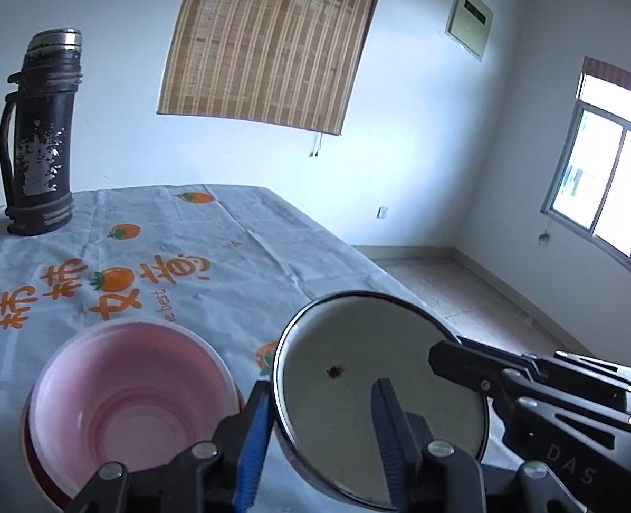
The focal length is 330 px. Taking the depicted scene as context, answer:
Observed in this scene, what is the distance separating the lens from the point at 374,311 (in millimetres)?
160

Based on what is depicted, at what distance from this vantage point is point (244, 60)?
1580mm

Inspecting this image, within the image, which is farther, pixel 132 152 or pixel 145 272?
pixel 132 152

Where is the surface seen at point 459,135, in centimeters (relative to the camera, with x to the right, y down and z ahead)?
(130.5, -116.0, 263.9)

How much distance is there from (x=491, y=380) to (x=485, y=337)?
2.27 m

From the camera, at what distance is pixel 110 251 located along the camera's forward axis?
1.242ft

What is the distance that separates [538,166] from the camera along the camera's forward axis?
99.96 inches

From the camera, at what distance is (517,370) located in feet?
0.38

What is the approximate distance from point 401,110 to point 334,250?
6.965 ft

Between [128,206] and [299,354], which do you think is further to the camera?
[128,206]

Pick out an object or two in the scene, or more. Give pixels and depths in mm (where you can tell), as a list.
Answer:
- white enamel bowl [332, 421]: 135 mm
- pink bowl [126, 395]: 171 mm
- red bowl [47, 479]

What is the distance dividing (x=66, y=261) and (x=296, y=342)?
0.37m

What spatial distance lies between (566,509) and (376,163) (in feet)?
8.12

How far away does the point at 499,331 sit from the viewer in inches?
85.14

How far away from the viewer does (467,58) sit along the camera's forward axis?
7.400ft

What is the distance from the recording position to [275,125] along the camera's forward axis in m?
1.86

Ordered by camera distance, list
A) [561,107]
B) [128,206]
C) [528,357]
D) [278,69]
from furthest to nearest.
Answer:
[561,107] → [278,69] → [128,206] → [528,357]

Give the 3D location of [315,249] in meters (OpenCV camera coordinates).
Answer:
(0.000, -0.012, 0.524)
